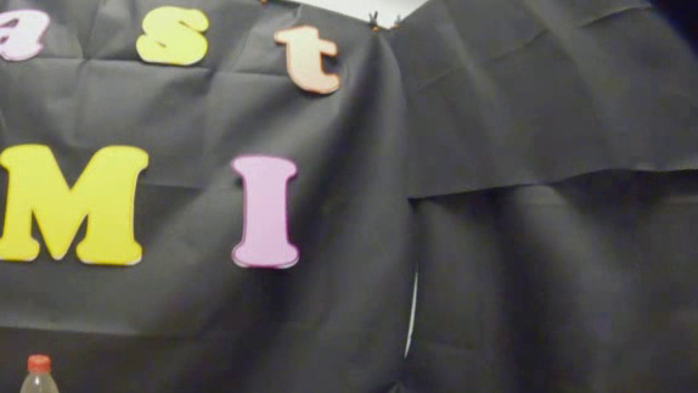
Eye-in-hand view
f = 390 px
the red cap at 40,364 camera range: 13.2 in
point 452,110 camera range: 41.1 in
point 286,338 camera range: 36.4 in
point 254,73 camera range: 40.8 in
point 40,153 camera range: 27.9 in
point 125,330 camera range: 28.1 in
